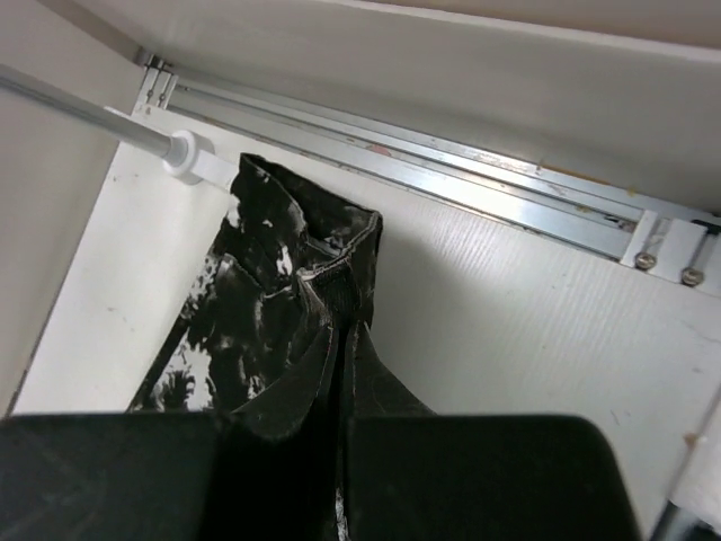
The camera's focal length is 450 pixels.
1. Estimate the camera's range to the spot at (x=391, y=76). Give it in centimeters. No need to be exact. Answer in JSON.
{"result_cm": 35}
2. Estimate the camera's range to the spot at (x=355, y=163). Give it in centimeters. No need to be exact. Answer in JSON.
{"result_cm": 44}
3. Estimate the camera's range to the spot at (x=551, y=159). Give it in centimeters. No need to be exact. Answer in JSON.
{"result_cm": 35}
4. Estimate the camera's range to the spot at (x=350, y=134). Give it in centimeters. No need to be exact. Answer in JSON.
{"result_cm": 45}
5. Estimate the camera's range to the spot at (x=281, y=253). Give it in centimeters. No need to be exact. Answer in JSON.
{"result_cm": 37}
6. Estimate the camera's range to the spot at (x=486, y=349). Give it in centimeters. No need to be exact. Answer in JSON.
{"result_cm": 35}
